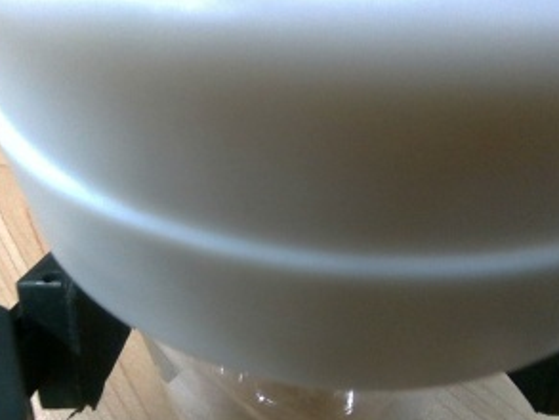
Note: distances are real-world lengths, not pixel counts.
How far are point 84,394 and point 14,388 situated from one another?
2.3 centimetres

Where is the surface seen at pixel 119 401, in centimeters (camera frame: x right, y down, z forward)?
(-4.6, 5.5, 11.6)

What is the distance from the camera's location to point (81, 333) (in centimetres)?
7.2

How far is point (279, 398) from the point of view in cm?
9.6

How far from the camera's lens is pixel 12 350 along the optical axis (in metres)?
0.059

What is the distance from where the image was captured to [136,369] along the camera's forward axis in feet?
0.362

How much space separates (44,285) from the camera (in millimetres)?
69

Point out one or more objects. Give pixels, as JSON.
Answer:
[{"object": "white lid", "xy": [308, 172]}]

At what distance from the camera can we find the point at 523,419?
118 millimetres

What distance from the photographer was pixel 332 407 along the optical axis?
0.314ft

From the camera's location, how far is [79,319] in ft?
0.233

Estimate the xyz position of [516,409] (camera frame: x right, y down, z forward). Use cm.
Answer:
(6.6, 5.6, 12.0)
